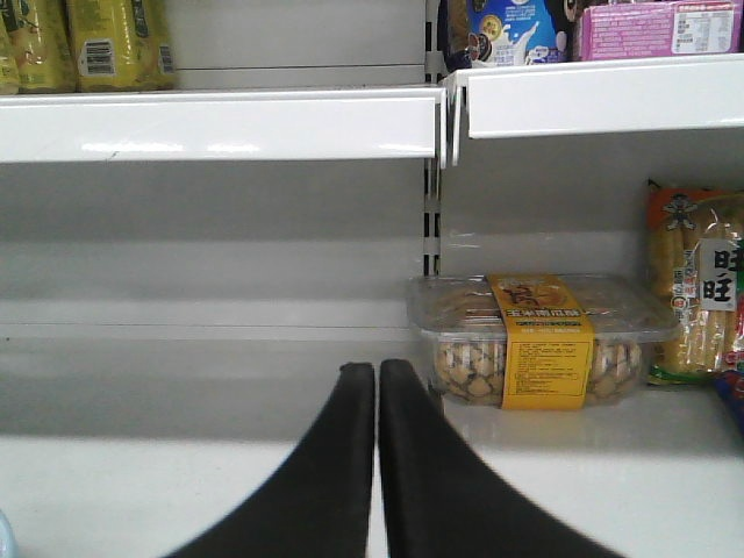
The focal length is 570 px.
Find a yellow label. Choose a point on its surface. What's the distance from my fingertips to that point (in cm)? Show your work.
Where the fingertips would meet: at (371, 403), depth: about 12.0 cm
Yellow label: at (549, 328), depth: about 49.4 cm
Ahead = object depth - fingertip depth = 49.4 - 12.0 = 37.4 cm
Right of the fingertips: about 15.3 cm
Down from the fingertips: about 2.8 cm
Distance = sqrt(ahead^2 + right^2 + down^2) = sqrt(37.4^2 + 15.3^2 + 2.8^2) = 40.5 cm
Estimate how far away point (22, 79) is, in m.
0.438
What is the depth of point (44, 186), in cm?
67.0
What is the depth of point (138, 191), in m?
0.659
